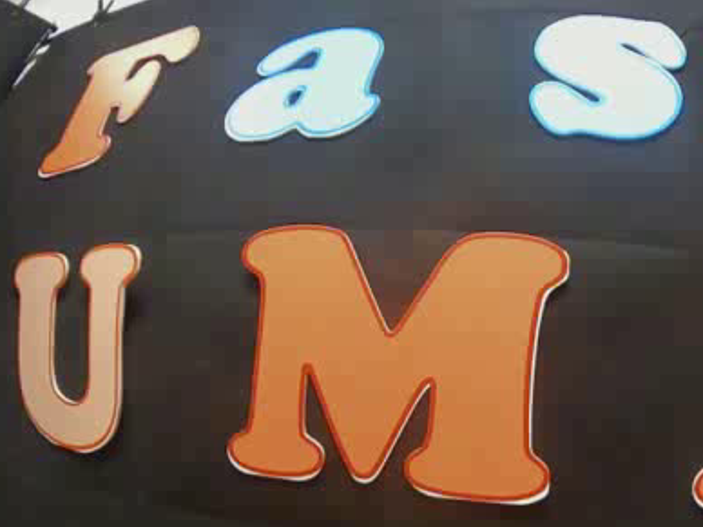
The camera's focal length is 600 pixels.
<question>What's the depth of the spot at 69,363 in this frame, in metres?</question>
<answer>Maybe 0.767 metres.</answer>
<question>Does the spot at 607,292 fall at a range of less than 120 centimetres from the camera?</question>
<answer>yes</answer>
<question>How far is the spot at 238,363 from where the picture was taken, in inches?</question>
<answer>Roughly 26.0 inches.</answer>
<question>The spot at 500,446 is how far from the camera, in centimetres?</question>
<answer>That's 53.8 centimetres.</answer>
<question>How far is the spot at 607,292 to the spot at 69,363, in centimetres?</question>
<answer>It's about 71.1 centimetres.</answer>
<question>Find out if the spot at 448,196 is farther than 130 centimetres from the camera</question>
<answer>no</answer>
